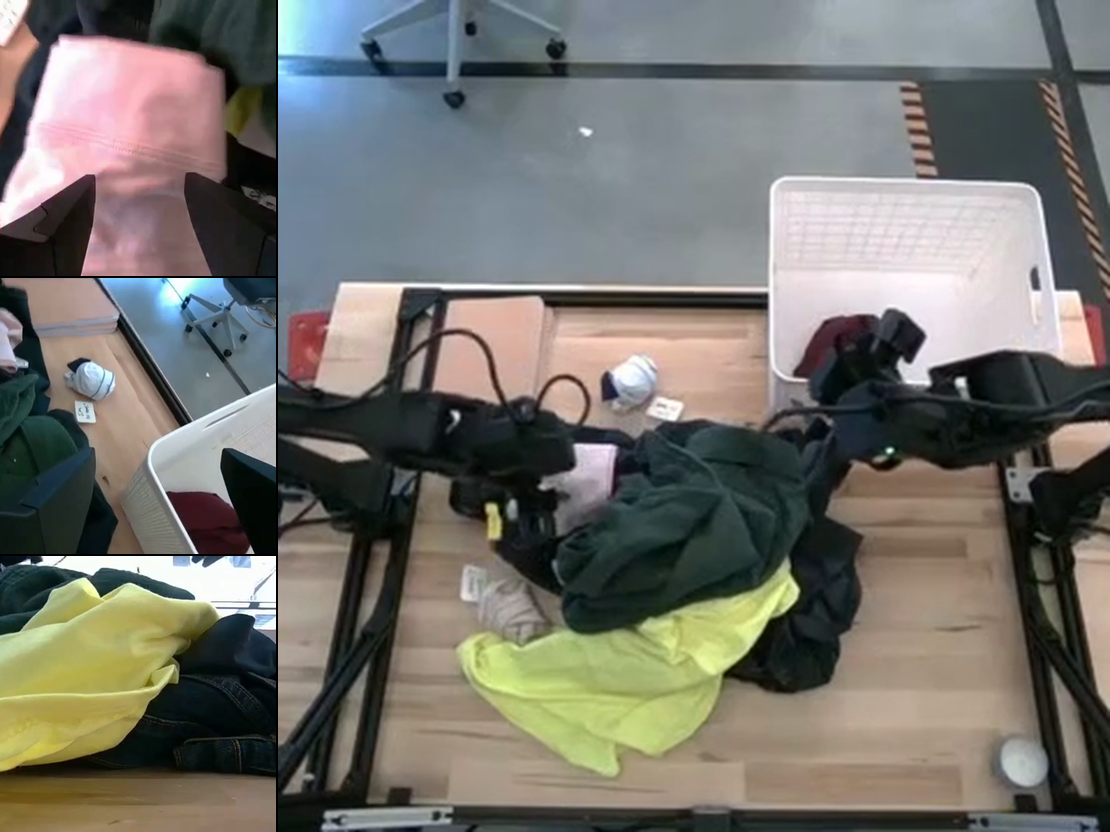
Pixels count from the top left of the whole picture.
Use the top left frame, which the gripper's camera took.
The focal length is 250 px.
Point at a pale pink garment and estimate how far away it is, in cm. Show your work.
Location: (121, 115)
Edge pixels: (25, 147), (224, 175)
Apparent span = √((224 - 25)² + (175 - 147)²) = 201 px
Physical span ≈ 10.2 cm
Distance from the camera = focal length · physical span / apparent span = 250 · 10.2 / 201 = 12.7 cm
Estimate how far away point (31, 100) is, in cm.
19.9
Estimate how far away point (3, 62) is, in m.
0.247
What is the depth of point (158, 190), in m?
0.116
